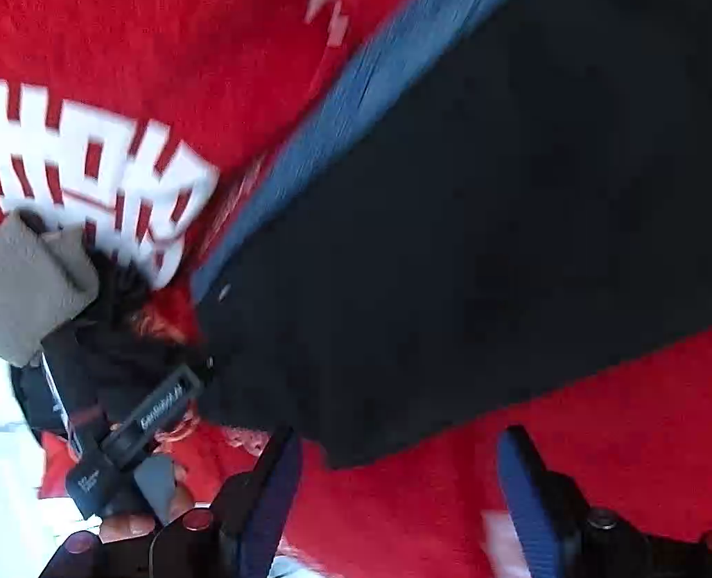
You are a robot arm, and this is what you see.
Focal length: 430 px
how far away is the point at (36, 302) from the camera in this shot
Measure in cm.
It's about 53.5 cm away.

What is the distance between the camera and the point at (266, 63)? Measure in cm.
It's roughly 30.0 cm from the lens.

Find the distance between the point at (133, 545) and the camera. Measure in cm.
7.0 cm or so.

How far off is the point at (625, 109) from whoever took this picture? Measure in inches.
4.2 in, roughly.

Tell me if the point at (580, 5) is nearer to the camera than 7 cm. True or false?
false

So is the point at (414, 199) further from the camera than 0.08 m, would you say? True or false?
true

